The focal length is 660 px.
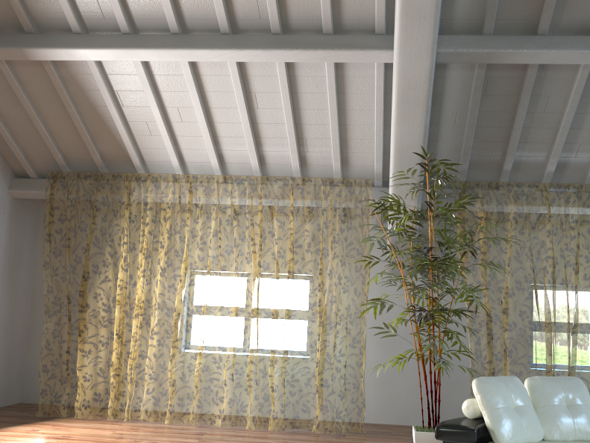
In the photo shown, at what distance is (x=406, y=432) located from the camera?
670cm

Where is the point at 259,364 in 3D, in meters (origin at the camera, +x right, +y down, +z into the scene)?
(-0.76, 3.05, 14.09)

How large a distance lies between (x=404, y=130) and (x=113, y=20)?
2.62m

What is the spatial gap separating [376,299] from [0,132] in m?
4.28

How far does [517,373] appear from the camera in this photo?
1136 cm

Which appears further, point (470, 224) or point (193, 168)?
point (470, 224)

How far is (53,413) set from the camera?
616 inches

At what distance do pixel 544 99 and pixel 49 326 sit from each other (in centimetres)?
1408

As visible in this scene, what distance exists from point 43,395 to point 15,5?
12701 millimetres

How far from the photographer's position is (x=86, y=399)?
15.7 m

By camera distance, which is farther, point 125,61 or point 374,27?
point 125,61

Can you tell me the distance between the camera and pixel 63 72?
20.4ft

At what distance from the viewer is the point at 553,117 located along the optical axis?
6.00 meters

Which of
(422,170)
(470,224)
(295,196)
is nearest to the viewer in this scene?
(422,170)

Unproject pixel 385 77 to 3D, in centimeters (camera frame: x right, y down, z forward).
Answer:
(80, -127, 583)

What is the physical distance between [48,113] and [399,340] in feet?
14.4

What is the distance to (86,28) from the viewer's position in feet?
18.9

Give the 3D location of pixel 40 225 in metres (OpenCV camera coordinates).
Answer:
(-3.06, 0.06, 8.12)

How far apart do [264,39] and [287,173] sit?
191 cm

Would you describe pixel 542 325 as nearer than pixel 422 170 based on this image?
No

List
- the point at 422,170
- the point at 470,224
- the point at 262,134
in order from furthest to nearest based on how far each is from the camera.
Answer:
the point at 470,224 → the point at 262,134 → the point at 422,170

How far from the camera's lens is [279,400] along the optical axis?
13528 mm

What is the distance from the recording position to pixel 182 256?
15.7m
